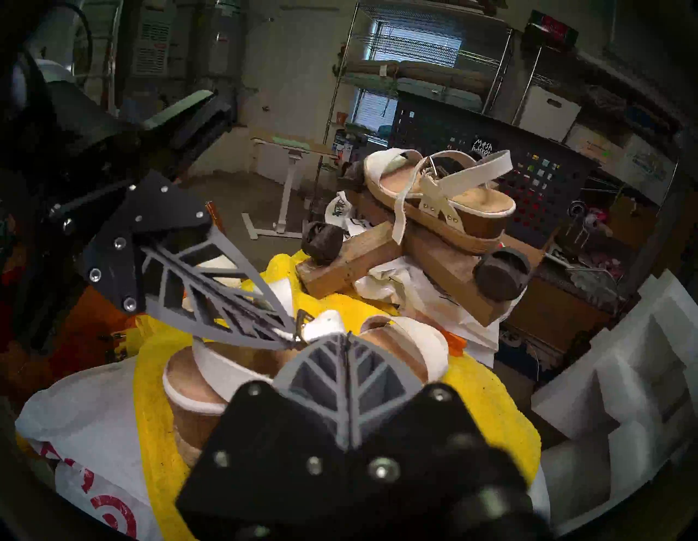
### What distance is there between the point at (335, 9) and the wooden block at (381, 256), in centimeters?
305.4cm

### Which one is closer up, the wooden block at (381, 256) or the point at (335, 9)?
the wooden block at (381, 256)

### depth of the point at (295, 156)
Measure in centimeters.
193.7cm

